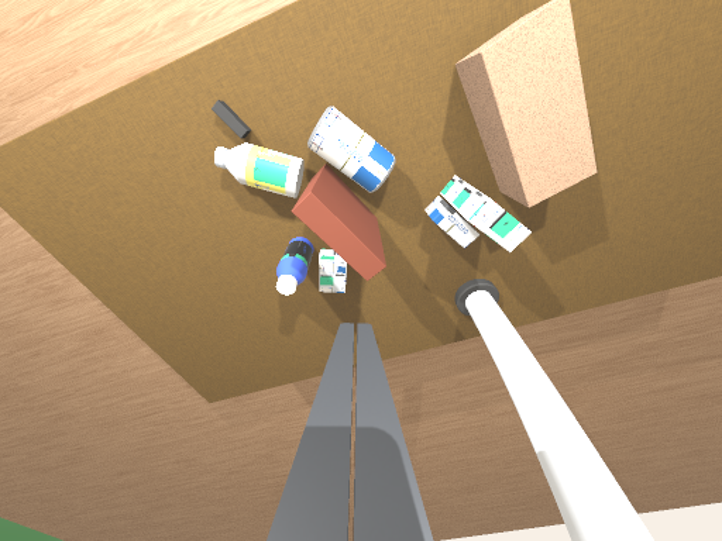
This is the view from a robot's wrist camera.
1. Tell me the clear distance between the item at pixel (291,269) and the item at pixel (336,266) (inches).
0.6
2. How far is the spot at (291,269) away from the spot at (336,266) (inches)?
4.3
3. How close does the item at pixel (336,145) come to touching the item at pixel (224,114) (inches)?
3.7
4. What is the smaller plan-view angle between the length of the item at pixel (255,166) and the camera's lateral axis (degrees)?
16
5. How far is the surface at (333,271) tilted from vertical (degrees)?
90
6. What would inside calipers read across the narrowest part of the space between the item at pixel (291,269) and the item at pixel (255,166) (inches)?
3.4
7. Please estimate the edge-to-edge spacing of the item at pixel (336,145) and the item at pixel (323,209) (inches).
0.4
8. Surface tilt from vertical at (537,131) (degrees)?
90
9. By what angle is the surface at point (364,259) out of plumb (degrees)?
89
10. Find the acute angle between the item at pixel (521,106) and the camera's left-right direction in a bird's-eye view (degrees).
58
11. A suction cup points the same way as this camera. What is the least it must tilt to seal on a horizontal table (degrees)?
31
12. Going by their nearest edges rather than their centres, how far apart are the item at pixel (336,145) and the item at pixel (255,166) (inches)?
0.8
